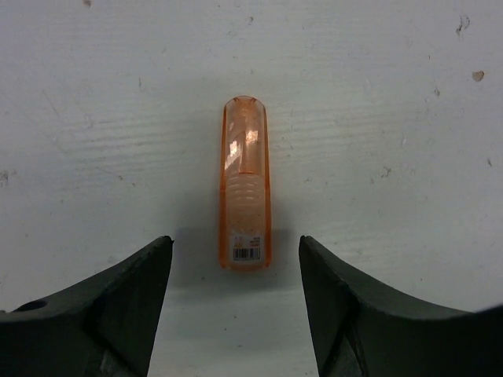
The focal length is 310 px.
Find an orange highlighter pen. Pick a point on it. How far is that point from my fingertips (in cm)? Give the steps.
Where the fingertips would meet: pixel (239, 241), depth ~ 14.8 cm
Orange highlighter pen: pixel (245, 250), depth ~ 14.8 cm
Ahead = object depth - fingertip depth = 14.8 - 14.8 = 0.0 cm
Right of the fingertips ~ 0.3 cm
Down from the fingertips ~ 0.5 cm
Total distance = sqrt(ahead**2 + right**2 + down**2) = sqrt(0.0**2 + 0.3**2 + 0.5**2) = 0.6 cm
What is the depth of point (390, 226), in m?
0.167
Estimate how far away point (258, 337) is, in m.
0.170
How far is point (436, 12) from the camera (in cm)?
15.4
